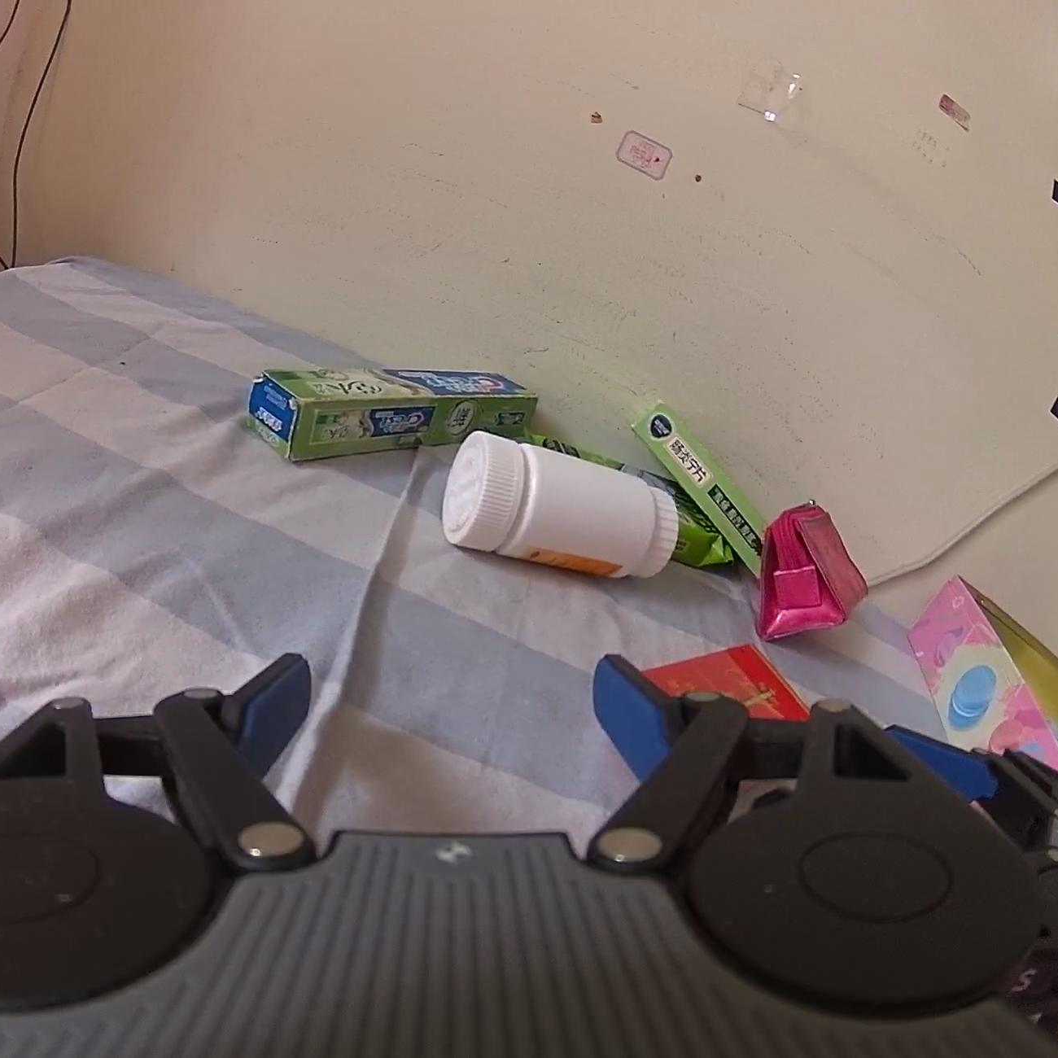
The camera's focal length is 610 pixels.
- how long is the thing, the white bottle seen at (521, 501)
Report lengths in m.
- At its longest, the white bottle seen at (521, 501) measures roughly 0.111 m.
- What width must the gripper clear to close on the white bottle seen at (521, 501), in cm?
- In reality, the white bottle seen at (521, 501) is 4.9 cm wide.
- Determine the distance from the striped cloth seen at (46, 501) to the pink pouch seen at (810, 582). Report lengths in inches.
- The striped cloth seen at (46, 501) and the pink pouch seen at (810, 582) sit about 14.2 in from each other.
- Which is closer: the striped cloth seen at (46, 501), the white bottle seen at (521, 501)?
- Looking at the striped cloth seen at (46, 501) and the white bottle seen at (521, 501), the camera sits closer to the striped cloth.
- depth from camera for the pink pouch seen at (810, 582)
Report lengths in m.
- Looking through the camera, the pink pouch seen at (810, 582) is about 0.285 m away.
